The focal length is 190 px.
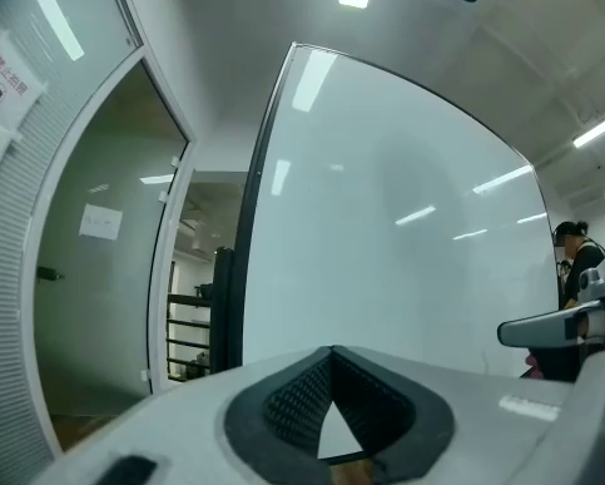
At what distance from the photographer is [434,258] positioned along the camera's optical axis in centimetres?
28.0

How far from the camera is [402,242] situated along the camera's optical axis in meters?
0.28

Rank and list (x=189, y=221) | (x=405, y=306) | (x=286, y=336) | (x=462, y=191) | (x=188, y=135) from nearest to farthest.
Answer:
1. (x=286, y=336)
2. (x=405, y=306)
3. (x=462, y=191)
4. (x=188, y=135)
5. (x=189, y=221)

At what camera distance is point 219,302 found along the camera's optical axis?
21.4cm

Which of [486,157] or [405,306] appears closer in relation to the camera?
[405,306]

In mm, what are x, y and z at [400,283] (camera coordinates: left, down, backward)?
(-149, 62, -260)

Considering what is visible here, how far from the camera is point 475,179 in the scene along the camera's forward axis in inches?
14.00

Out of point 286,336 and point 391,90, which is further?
point 391,90

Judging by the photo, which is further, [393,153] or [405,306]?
[393,153]

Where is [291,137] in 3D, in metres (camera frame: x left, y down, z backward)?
(0.021, -0.174, -0.294)

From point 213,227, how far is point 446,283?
4220 millimetres

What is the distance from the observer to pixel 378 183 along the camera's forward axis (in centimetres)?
29.7

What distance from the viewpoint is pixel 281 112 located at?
306 millimetres

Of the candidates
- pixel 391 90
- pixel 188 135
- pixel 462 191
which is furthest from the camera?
pixel 188 135

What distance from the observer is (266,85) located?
1.86 meters

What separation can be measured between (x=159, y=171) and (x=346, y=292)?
1.71m

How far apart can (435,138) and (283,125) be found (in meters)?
0.35

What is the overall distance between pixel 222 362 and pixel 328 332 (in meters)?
0.14

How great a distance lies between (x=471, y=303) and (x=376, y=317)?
22.5cm

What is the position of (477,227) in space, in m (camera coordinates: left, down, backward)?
(-0.385, -0.041, -0.318)

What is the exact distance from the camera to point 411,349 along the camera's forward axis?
0.24 m

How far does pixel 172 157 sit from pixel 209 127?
1.836 ft

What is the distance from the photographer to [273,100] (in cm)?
31.0
